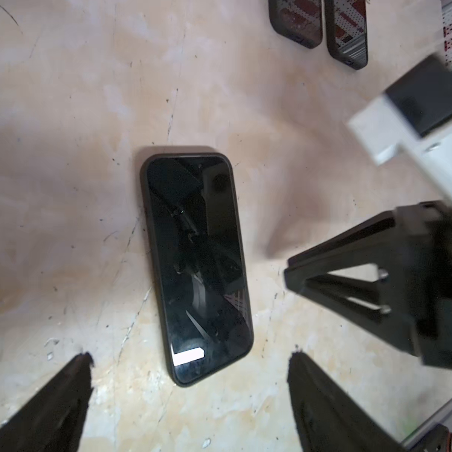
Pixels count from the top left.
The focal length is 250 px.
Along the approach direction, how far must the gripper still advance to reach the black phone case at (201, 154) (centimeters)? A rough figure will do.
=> 13cm.
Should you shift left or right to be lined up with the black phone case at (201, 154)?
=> Right.
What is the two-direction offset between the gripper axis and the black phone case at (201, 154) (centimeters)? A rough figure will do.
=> Right by 1cm and up by 4cm.
